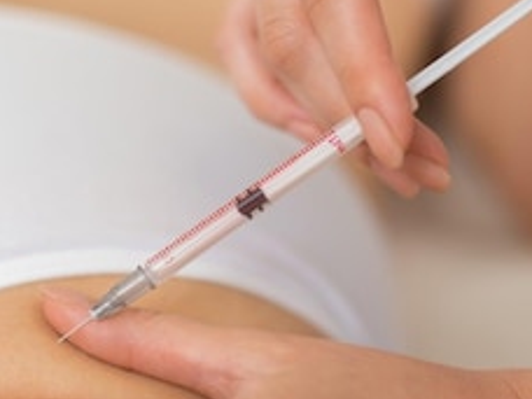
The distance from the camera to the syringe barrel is fifty-nine centimetres.
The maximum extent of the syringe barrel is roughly seven centimetres.
